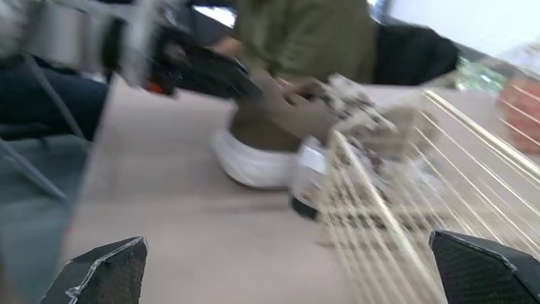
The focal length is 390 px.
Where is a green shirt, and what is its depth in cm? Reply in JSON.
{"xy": [306, 26], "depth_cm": 83.0}
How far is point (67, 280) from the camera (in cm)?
7.0
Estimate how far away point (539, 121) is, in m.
0.49
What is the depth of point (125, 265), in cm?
8.8
